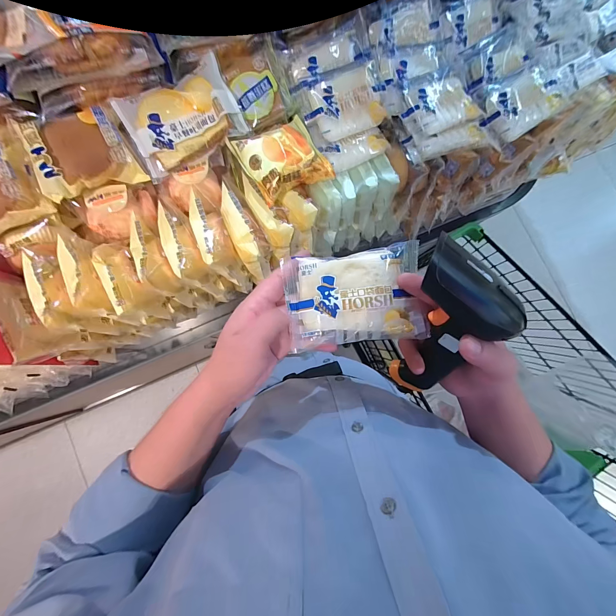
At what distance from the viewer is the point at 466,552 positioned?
19.4cm

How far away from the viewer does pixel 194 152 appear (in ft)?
1.26

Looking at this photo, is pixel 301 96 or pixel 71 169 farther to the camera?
pixel 301 96

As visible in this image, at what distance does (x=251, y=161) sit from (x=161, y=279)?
0.655 feet

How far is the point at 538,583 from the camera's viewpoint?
0.18m

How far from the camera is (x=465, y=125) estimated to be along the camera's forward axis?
1.376 ft

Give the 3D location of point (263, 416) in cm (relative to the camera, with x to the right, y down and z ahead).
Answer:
(-4.9, 11.8, 32.8)

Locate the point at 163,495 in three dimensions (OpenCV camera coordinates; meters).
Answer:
(-0.137, 0.177, 0.284)

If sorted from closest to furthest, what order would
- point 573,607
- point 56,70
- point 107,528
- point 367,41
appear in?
point 573,607 → point 107,528 → point 56,70 → point 367,41

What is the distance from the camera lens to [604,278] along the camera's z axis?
5.437 ft

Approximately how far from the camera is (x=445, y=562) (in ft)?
0.61

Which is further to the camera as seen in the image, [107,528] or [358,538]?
[107,528]

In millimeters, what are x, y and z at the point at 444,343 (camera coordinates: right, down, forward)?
(125, 33, 275)

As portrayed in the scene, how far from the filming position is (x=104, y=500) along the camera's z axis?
0.907 ft

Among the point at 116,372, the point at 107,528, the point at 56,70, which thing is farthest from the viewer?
the point at 116,372

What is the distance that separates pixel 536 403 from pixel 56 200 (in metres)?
1.12

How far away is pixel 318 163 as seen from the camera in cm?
39.2

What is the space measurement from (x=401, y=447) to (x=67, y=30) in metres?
0.53

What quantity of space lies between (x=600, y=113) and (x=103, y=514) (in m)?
0.85

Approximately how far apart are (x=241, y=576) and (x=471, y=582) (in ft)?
0.45

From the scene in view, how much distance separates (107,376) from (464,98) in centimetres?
84.2

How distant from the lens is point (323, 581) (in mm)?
177

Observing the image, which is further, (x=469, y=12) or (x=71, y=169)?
(x=469, y=12)
